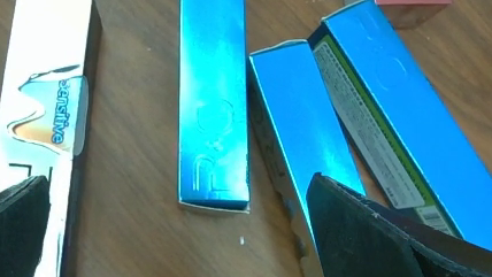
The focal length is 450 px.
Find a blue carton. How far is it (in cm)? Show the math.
Position in the image: (429, 170)
Edge pixels: (373, 175), (455, 122)
Span in pixels = sqrt((455 - 373)**2 + (175 - 122)**2) = 98 px
Actual span ~ 6.0 cm
Distance from the camera = focal length * actual span / span in pixels = 450 * 6.0 / 98 = 27.6 cm
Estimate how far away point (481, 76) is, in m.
0.34
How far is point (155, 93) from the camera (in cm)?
31.5
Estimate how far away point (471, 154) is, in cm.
27.2
